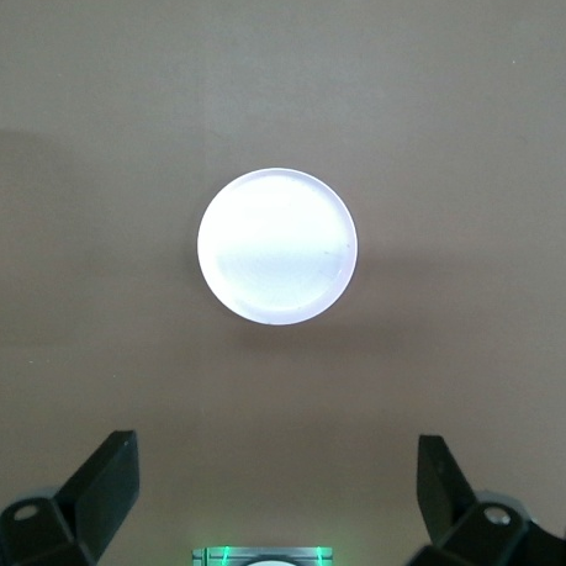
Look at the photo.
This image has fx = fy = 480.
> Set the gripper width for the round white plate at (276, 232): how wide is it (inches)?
About 7.3 in.
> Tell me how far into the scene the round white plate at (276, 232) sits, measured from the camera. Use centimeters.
That's 56.8 cm.
